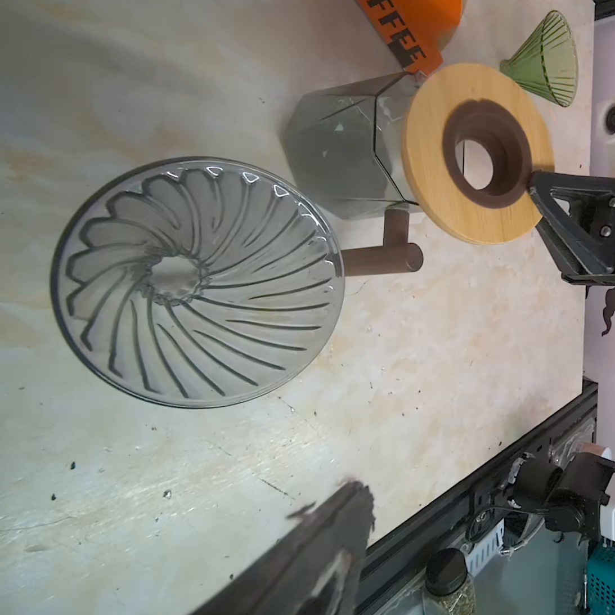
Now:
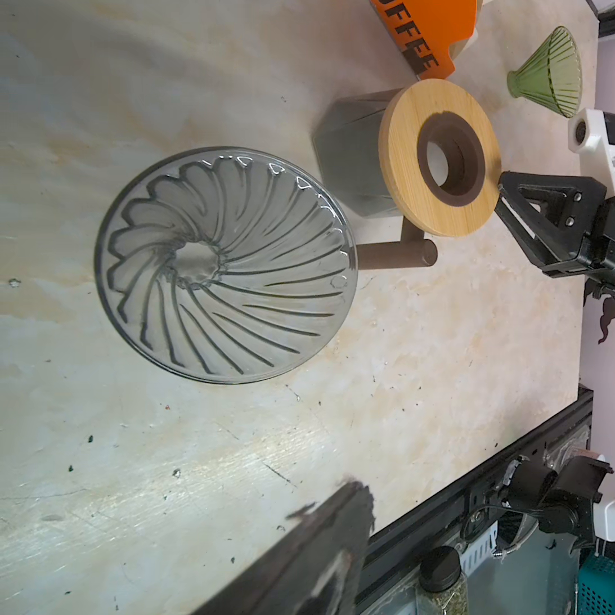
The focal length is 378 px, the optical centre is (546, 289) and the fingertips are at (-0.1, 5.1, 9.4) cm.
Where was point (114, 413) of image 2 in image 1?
[97, 437]
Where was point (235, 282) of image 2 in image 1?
[218, 296]
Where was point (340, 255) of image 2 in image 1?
[325, 264]
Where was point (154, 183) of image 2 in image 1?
[113, 200]
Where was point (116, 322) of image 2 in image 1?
[79, 352]
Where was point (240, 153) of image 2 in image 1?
[209, 163]
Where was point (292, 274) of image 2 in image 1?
[278, 285]
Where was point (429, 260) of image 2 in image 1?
[413, 265]
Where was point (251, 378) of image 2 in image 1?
[233, 400]
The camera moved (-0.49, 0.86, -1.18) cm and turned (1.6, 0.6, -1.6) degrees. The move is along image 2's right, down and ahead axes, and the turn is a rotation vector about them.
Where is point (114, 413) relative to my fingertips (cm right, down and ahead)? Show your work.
In image 1: (97, 437)
Lens distortion: small
Without the rotation = (97, 437) rotated by (-1.6, -0.6, 1.6) degrees = (78, 438)
Disparity in x = 78 − 114 = -36 px
Pixels from centre = 78 − 546 = -468 px
Depth = (focal length × move right − pixels from centre × move ahead) ÷ disparity = (378 × (-0.49) − (-468) × (-1.18)) ÷ (-36) = (-185.22 − 552.24) ÷ (-36) = -737.46 ÷ (-36) = 20.5 cm
Right of the camera ≈ -23.5 cm
Down from the camera ≈ 6.3 cm
From the fingertips = (right, down, depth) − fingertips = (-23.5, 6.3, 20.5) − (-0.1, 5.1, 9.4) = (-23.4, 1.2, 11.1) cm
Between the fingers? no
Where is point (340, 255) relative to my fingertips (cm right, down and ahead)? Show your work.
In image 1: (325, 264)
Lens distortion: small
Without the rotation = (325, 264) rotated by (-1.6, -0.6, 1.6) degrees = (321, 268)
Disparity in x = 321 − 340 = -19 px
Pixels from centre = 321 − 546 = -225 px
Depth = (focal length × move right − pixels from centre × move ahead) ÷ disparity = (378 × (-0.49) − (-225) × (-1.18)) ÷ (-19) = (-185.22 − 265.5) ÷ (-19) = -450.72 ÷ (-19) = 23.7 cm
Right of the camera ≈ -13.0 cm
Down from the camera ≈ -2.0 cm
From the fingertips = (right, down, depth) − fingertips = (-13.0, -2.0, 23.7) − (-0.1, 5.1, 9.4) = (-12.9, -7.1, 14.3) cm
Between the fingers? no
